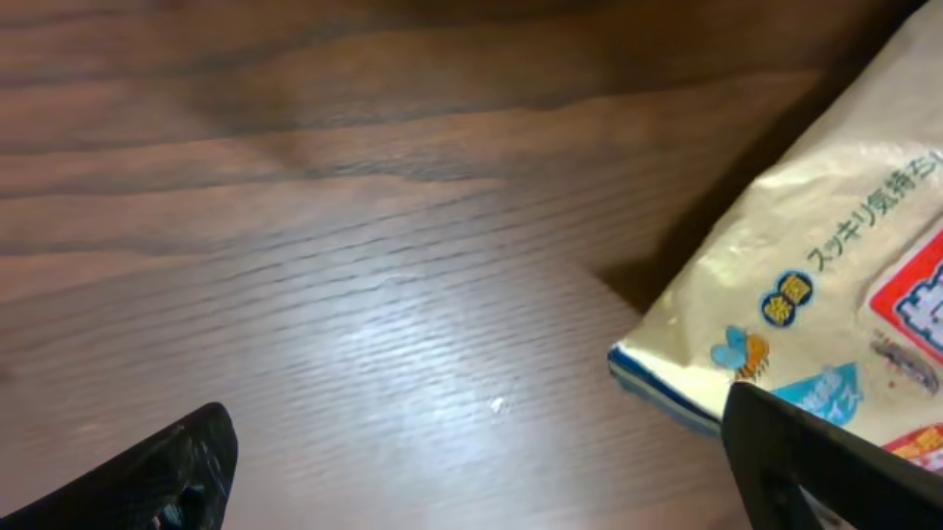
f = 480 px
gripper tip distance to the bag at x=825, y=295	13.1 centimeters
